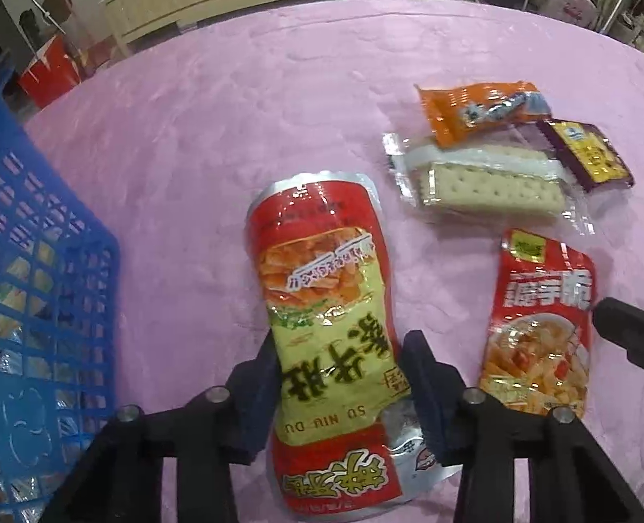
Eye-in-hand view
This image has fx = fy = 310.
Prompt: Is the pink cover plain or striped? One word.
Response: Plain

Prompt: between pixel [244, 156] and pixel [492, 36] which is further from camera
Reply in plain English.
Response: Pixel [492, 36], I'd say.

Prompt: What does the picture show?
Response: A black gripper is around a red and yellow food pouch on a pink-covered table, with other packaged snacks and a blue plastic basket nearby.

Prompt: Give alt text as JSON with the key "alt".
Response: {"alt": "Black gripper fingers around a red and yellow food pouch on a pink surface, beside packaged snacks and a blue basket"}

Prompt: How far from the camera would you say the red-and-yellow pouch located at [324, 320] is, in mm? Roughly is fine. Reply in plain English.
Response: Depth: 108 mm.

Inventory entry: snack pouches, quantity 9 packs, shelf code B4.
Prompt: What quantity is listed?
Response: The listed quantity is 9 packs.

